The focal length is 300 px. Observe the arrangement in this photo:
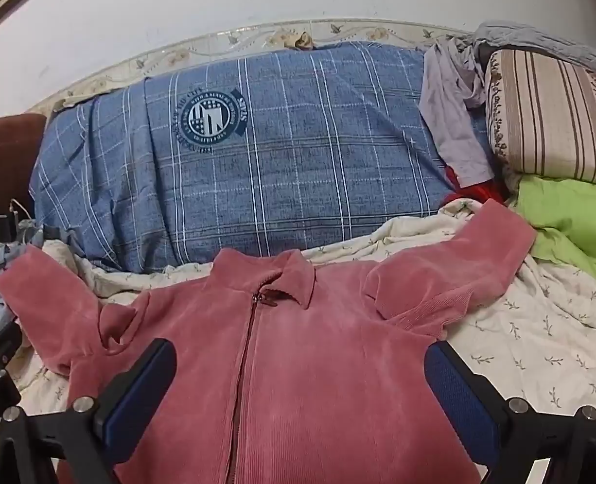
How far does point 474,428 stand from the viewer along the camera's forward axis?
6.5 cm

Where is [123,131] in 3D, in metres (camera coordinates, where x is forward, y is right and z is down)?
(0.538, -0.378, -0.244)

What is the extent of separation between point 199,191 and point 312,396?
43.4cm

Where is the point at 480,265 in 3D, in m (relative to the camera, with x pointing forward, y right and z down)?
(0.374, 0.265, 0.032)

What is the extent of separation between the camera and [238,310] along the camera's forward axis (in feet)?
1.17

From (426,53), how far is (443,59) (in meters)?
0.05

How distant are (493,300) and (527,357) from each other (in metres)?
0.11

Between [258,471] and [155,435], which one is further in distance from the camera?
[155,435]

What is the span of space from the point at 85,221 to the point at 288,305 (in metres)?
0.46

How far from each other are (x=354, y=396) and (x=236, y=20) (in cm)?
95.1

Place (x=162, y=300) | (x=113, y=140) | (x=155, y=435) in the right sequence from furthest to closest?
(x=113, y=140)
(x=162, y=300)
(x=155, y=435)

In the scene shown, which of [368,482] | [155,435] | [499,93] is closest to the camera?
[368,482]

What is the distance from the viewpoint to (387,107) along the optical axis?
1.781 feet

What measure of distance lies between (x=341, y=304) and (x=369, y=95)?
1.431 feet

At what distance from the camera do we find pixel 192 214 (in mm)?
543

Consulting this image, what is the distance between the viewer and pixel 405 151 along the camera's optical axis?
546 millimetres

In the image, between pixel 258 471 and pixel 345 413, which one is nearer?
pixel 258 471

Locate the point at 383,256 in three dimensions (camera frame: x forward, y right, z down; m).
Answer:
(0.484, 0.143, 0.024)

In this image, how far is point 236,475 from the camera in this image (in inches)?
7.20

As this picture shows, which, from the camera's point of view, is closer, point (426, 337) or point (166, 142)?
point (426, 337)

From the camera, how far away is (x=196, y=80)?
54.9cm

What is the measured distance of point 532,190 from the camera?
1.325 feet

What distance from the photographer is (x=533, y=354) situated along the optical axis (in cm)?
24.7
